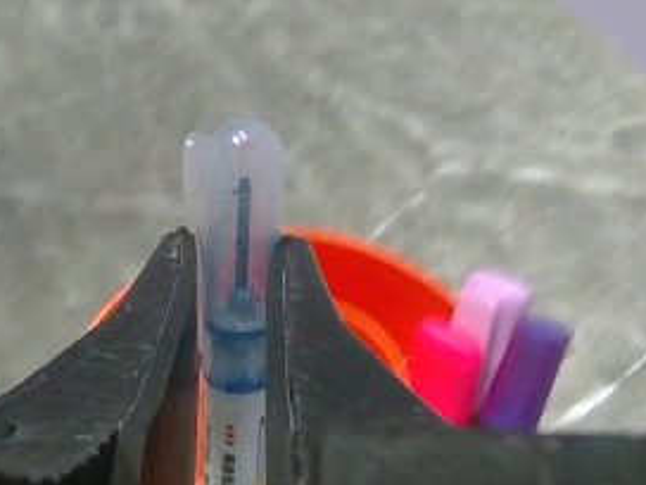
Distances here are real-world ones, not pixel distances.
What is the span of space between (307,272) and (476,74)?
1.469 ft

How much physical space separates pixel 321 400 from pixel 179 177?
15.90 inches

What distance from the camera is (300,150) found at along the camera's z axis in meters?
0.500

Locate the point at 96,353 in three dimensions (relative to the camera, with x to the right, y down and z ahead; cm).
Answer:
(-2.3, 1.1, 9.7)

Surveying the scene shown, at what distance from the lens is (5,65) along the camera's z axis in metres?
0.519

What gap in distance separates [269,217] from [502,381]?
0.537 feet

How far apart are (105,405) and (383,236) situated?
390 millimetres

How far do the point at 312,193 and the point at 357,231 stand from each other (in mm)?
32

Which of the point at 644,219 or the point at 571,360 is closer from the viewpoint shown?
the point at 571,360

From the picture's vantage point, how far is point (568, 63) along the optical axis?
0.568m

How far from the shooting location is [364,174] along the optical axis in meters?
0.495

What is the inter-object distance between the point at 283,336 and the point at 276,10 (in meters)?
0.496

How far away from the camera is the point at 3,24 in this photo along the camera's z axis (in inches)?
21.27

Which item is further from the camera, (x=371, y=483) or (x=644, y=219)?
(x=644, y=219)

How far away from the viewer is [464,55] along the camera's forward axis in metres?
0.564

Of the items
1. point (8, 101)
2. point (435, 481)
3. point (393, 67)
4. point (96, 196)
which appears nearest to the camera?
point (435, 481)

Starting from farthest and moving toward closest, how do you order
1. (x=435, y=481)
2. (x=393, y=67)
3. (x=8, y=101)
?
(x=393, y=67)
(x=8, y=101)
(x=435, y=481)

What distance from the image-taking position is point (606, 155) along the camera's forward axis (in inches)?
20.52

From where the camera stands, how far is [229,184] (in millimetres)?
144

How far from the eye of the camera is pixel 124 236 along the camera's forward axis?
45.3 cm

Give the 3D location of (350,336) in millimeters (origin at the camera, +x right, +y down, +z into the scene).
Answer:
(3, 10, 104)

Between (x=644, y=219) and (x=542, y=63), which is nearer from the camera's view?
(x=644, y=219)

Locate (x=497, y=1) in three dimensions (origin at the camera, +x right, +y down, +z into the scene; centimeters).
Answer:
(11.3, -15.7, 60.1)
